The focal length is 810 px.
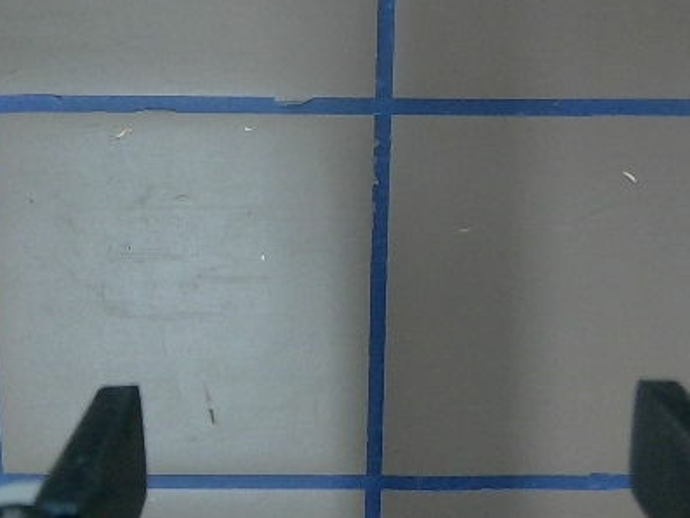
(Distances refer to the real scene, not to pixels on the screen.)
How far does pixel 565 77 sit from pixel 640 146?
0.062 metres

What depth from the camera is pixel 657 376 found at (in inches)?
20.31

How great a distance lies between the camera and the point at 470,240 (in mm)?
491

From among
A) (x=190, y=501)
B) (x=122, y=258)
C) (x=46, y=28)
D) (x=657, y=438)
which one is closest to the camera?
(x=657, y=438)

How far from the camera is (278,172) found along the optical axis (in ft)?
1.566

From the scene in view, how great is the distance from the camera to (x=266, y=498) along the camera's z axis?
1.736ft

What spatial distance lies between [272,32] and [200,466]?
0.896 ft

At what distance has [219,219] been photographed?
48.3 cm

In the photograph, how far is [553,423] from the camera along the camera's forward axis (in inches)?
20.54

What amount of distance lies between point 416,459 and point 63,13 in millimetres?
344

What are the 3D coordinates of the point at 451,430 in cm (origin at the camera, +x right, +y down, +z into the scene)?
(6.6, 10.7, 52.1)

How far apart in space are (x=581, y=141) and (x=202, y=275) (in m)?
0.239

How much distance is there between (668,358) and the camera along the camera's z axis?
1.683 feet

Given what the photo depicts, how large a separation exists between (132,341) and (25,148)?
132mm

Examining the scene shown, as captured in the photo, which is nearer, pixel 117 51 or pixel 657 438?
pixel 657 438

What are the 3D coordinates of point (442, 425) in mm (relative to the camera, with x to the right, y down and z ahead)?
(61, 104, 520)

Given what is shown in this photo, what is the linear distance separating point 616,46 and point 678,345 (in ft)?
0.618

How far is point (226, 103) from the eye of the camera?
0.466 m

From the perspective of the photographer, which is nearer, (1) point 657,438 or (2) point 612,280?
(1) point 657,438

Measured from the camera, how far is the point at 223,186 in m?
0.478

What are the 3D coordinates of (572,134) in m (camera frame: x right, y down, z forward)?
(0.134, -0.073, 0.476)

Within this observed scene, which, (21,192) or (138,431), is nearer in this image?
(138,431)

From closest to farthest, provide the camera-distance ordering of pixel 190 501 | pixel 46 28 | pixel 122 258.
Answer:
pixel 46 28, pixel 122 258, pixel 190 501
